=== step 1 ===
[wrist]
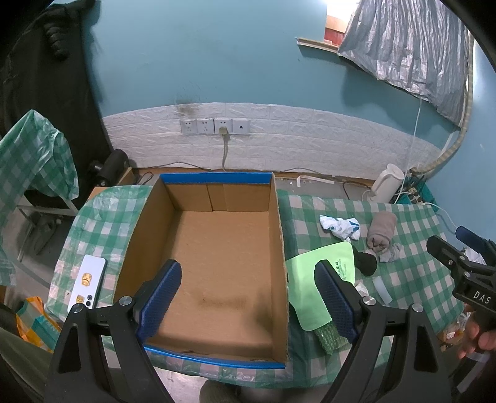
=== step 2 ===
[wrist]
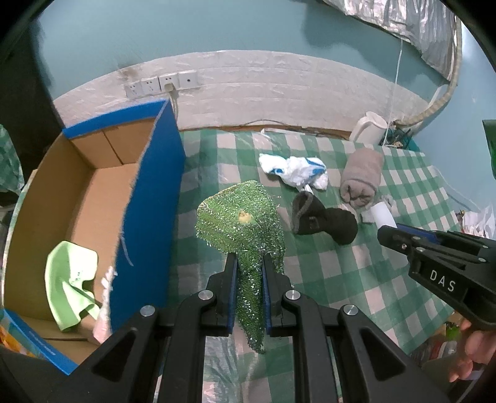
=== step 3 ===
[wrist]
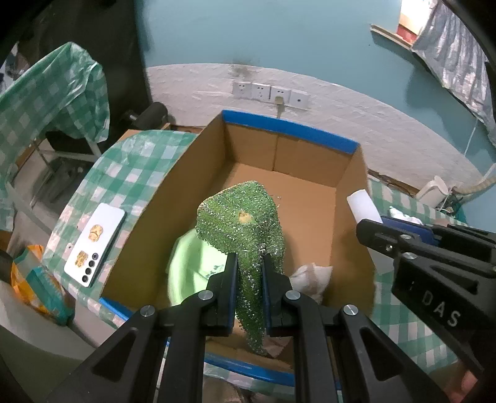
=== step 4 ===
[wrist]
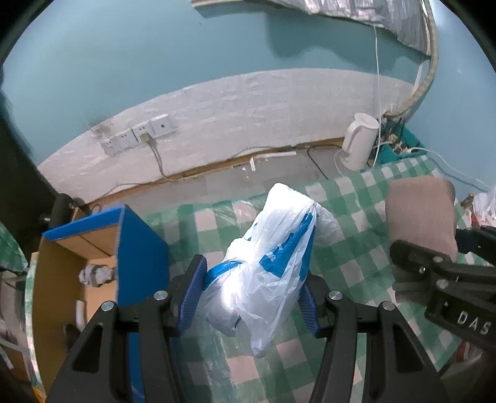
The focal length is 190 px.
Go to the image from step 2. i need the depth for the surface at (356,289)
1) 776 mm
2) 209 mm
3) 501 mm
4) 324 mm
2)
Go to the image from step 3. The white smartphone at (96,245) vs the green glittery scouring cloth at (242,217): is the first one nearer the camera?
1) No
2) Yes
1)
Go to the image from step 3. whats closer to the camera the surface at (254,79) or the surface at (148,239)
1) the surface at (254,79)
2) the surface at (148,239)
2)
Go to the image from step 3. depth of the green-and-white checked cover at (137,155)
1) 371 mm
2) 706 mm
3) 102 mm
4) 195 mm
1)
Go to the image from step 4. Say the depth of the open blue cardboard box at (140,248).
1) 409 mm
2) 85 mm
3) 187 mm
3)
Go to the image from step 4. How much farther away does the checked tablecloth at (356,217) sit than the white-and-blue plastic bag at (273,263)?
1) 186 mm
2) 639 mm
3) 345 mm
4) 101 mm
1)
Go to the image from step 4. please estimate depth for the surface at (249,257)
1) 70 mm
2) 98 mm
2)
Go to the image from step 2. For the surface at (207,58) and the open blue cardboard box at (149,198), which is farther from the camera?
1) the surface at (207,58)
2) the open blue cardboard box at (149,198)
1)
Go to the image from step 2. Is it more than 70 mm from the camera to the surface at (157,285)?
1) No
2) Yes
2)
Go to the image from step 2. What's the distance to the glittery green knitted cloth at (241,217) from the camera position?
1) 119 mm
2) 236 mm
1)
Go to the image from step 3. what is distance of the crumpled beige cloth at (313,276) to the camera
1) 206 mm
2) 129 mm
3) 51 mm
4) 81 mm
1)
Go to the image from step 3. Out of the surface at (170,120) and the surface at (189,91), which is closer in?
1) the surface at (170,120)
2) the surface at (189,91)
2)
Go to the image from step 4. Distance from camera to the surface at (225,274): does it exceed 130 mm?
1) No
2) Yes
1)
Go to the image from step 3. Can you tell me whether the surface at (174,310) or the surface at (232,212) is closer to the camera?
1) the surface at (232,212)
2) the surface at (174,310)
2)
